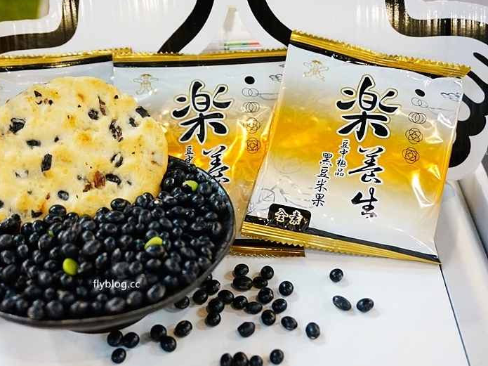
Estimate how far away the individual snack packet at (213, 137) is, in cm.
39.1
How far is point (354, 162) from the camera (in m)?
0.367
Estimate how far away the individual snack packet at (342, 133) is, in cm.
37.9
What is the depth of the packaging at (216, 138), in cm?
39.1
